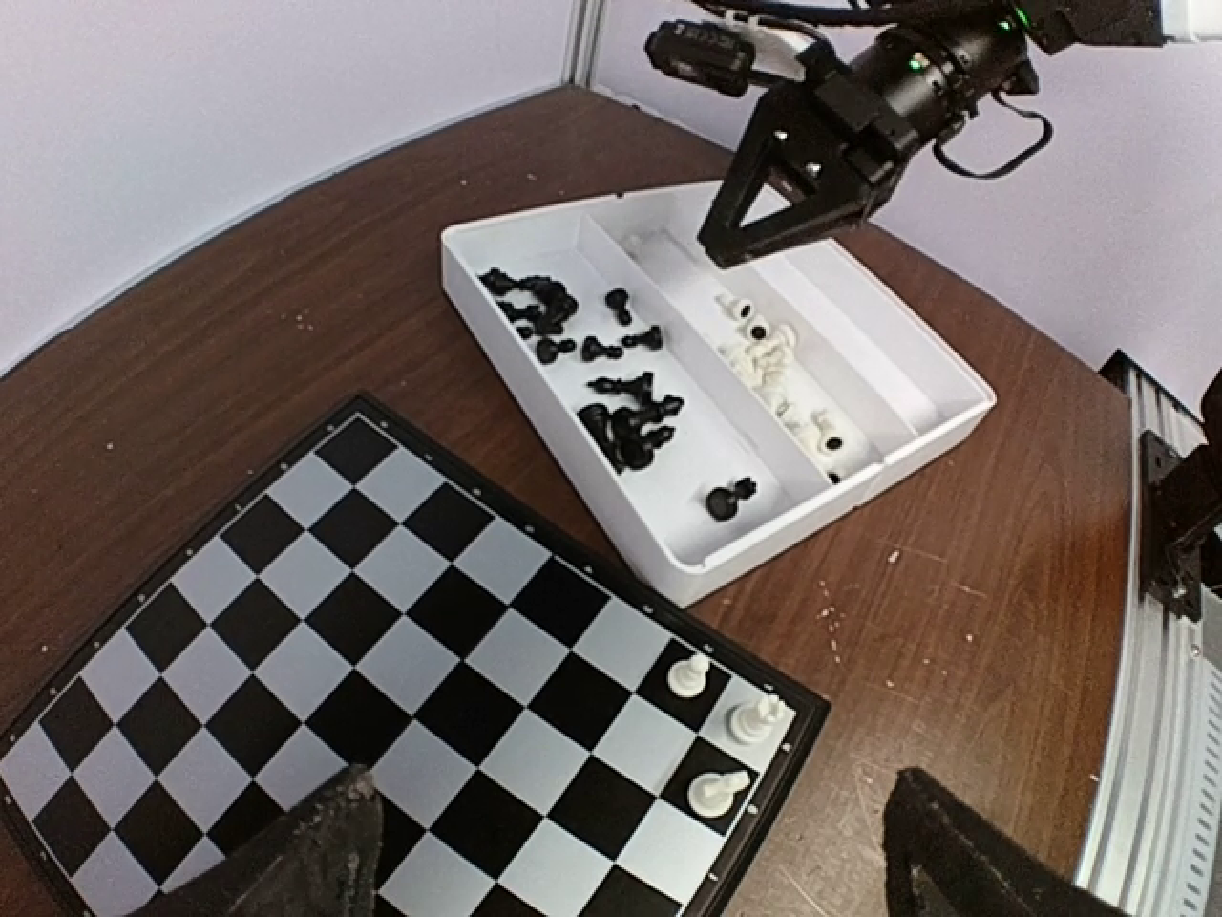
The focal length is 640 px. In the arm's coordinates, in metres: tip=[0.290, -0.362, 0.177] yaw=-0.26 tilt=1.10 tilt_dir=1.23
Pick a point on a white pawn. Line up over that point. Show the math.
White pawn: pixel (711, 793)
Where the gripper would land: (567, 864)
Gap right in the image ~ 0.050 m
Gap up in the image ~ 0.027 m
Image right, in the arm's axes = (cos(yaw), sin(yaw)) = (cos(-0.26), sin(-0.26)) = (0.966, -0.257)
Image up, in the arm's axes = (-sin(yaw), cos(yaw)) = (0.257, 0.966)
Move = gap right * image right + gap up * image up = 0.050 * (0.966, -0.257) + 0.027 * (0.257, 0.966) = (0.055, 0.013) m
New position = tip + move = (0.290, -0.362) + (0.055, 0.013) = (0.345, -0.349) m
Distance to move = sqrt(0.055**2 + 0.013**2) = 0.057 m
Already lined up (within 0.02 m)? 0.057 >= 0.02, so no
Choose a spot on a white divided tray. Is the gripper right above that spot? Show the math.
White divided tray: pixel (892, 363)
Where the gripper would land: (567, 864)
Gap right in the image ~ 0.214 m
Gap up in the image ~ 0.321 m
Image right, in the arm's axes = (cos(yaw), sin(yaw)) = (cos(-0.26), sin(-0.26)) = (0.966, -0.257)
Image up, in the arm's axes = (-sin(yaw), cos(yaw)) = (0.257, 0.966)
Move = gap right * image right + gap up * image up = 0.214 * (0.966, -0.257) + 0.321 * (0.257, 0.966) = (0.289, 0.255) m
New position = tip + move = (0.290, -0.362) + (0.289, 0.255) = (0.579, -0.107) m
Distance to move = sqrt(0.289**2 + 0.255**2) = 0.385 m
Lined up (within 0.02 m)? 0.385 >= 0.02, so no
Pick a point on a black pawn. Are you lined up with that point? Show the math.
Black pawn: pixel (722, 501)
Where the gripper would land: (567, 864)
Gap right in the image ~ 0.069 m
Gap up in the image ~ 0.173 m
Image right, in the arm's axes = (cos(yaw), sin(yaw)) = (cos(-0.26), sin(-0.26)) = (0.966, -0.257)
Image up, in the arm's axes = (-sin(yaw), cos(yaw)) = (0.257, 0.966)
Move = gap right * image right + gap up * image up = 0.069 * (0.966, -0.257) + 0.173 * (0.257, 0.966) = (0.111, 0.149) m
New position = tip + move = (0.290, -0.362) + (0.111, 0.149) = (0.401, -0.213) m
Distance to move = sqrt(0.111**2 + 0.149**2) = 0.186 m
Lined up (within 0.02 m)? 0.186 >= 0.02, so no
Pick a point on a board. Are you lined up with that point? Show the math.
Board: pixel (375, 612)
Where the gripper would land: (567, 864)
Gap right in the image ~ -0.087 m
Gap up in the image ~ 0.094 m
Image right, in the arm's axes = (cos(yaw), sin(yaw)) = (cos(-0.26), sin(-0.26)) = (0.966, -0.257)
Image up, in the arm's axes = (-sin(yaw), cos(yaw)) = (0.257, 0.966)
Move = gap right * image right + gap up * image up = -0.087 * (0.966, -0.257) + 0.094 * (0.257, 0.966) = (-0.060, 0.113) m
New position = tip + move = (0.290, -0.362) + (-0.060, 0.113) = (0.230, -0.249) m
Distance to move = sqrt((-0.060)**2 + 0.113**2) = 0.128 m
Lined up (within 0.02 m)? 0.128 >= 0.02, so no
